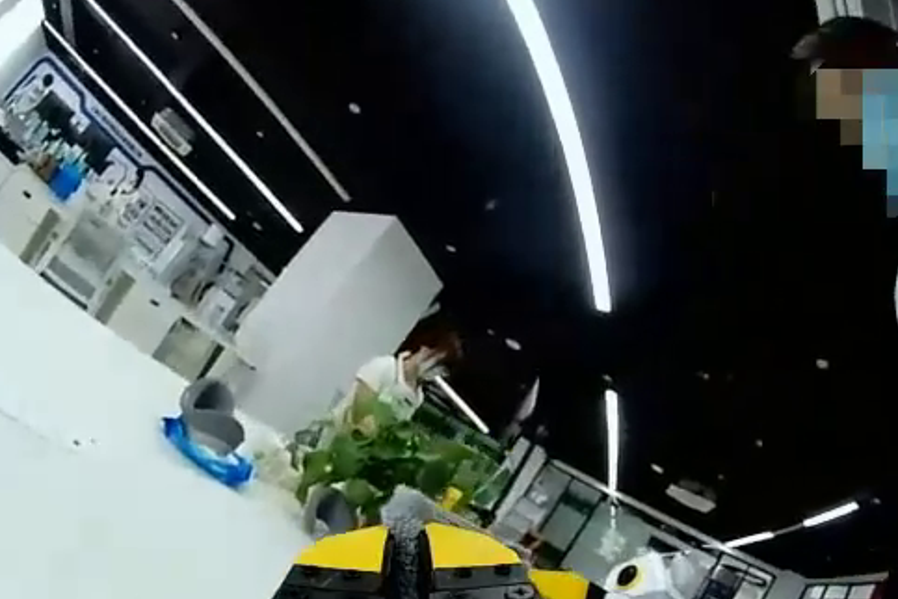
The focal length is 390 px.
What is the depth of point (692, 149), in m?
1.440
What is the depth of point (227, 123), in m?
3.878
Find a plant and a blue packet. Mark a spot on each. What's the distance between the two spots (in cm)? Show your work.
Plant: at (380, 452), depth ≈ 68.3 cm
Blue packet: at (231, 469), depth ≈ 57.1 cm
Difference in the image plane ≈ 23.8 cm
Depth difference = 68.3 - 57.1 = 11.2 cm
Total distance = √(difference in the image plane² + depth difference²) = √(23.8² + 11.2²) = 26.3 cm
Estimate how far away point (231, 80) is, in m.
3.103
